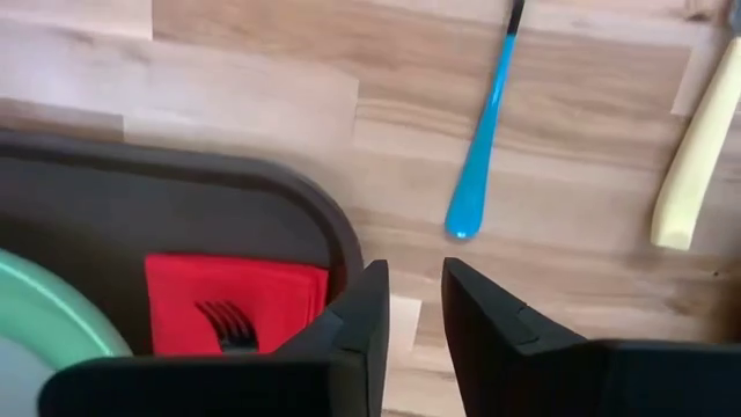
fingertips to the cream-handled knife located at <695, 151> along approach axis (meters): 0.100
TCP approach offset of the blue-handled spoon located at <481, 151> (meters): 0.113
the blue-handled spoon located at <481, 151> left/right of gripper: right
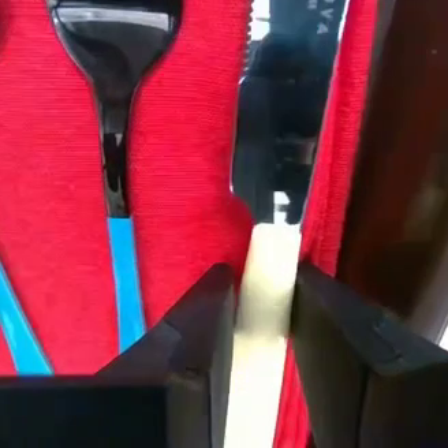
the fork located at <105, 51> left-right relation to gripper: left
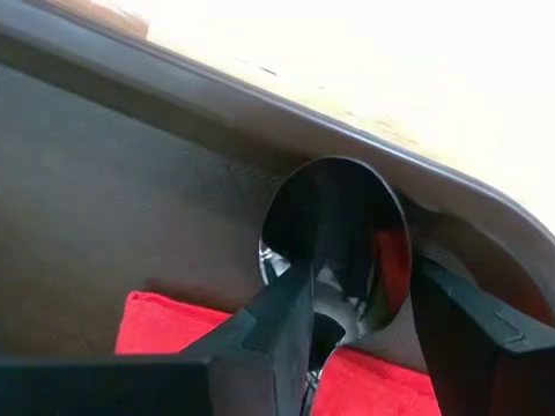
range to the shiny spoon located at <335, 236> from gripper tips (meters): 0.018
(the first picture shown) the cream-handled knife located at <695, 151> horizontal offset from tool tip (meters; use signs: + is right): 0.156
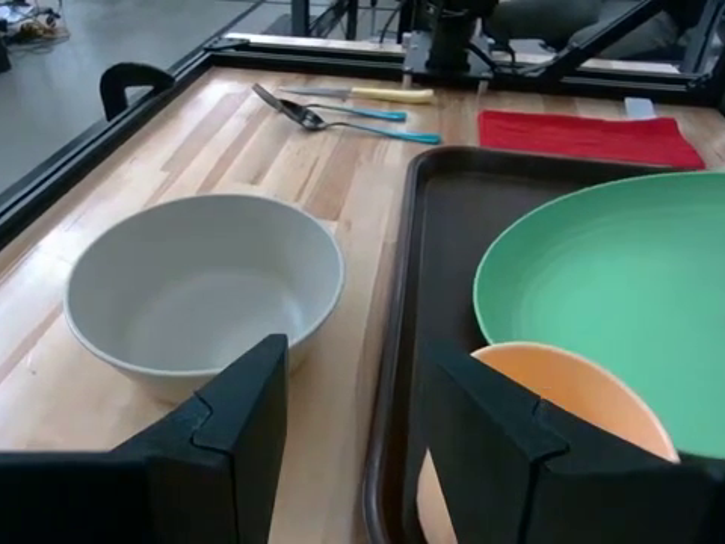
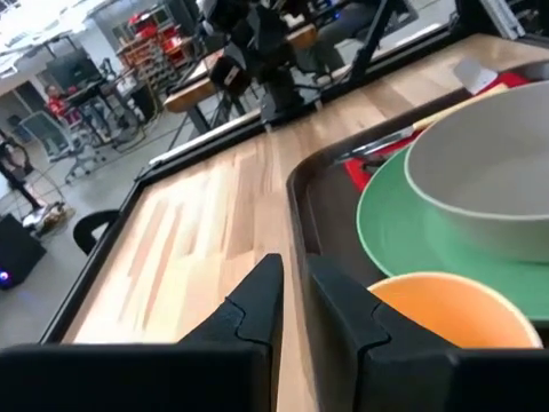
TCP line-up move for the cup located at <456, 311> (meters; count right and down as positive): [0.088, 0.057]
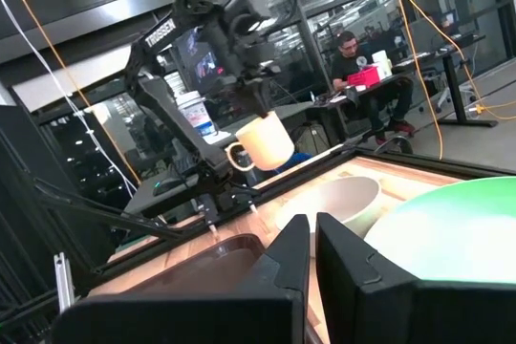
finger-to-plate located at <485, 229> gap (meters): 0.367
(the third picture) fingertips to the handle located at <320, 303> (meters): 0.016
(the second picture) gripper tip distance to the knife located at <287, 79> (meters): 0.051
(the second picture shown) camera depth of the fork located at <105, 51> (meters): 0.079
